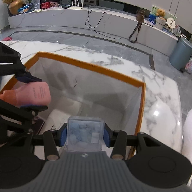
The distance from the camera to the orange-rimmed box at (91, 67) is 0.183 metres.
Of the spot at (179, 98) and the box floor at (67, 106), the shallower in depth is the box floor at (67, 106).
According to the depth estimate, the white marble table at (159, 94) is 0.316 metres from the camera.
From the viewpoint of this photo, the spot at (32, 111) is 0.135 metres away.
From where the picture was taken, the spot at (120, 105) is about 0.236 metres away.
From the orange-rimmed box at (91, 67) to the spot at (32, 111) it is 0.117 metres.
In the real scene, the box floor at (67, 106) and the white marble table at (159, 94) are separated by 0.283 metres, point to point.
